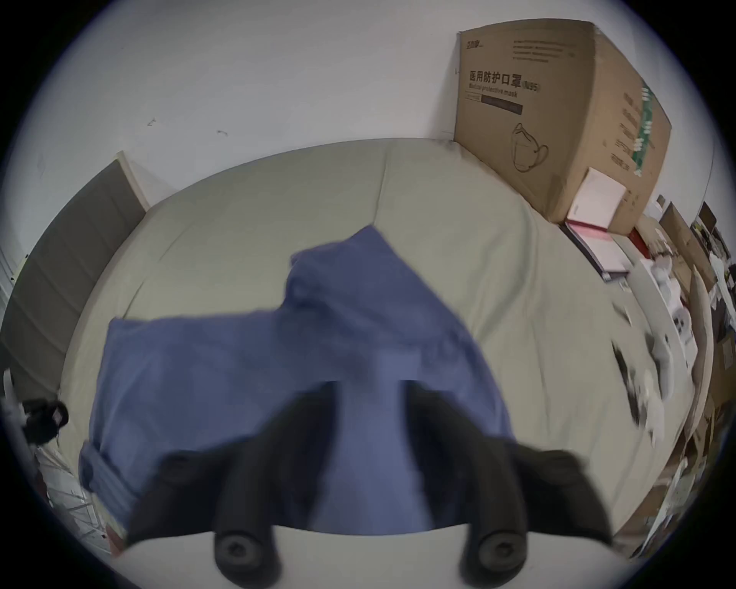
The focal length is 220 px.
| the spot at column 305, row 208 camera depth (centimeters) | 38.4 |
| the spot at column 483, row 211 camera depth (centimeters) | 35.7 |
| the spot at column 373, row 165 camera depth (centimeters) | 49.8 |
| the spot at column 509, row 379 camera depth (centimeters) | 18.3 |
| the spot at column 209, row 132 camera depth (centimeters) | 54.4 |
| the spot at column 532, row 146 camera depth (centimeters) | 33.5 |
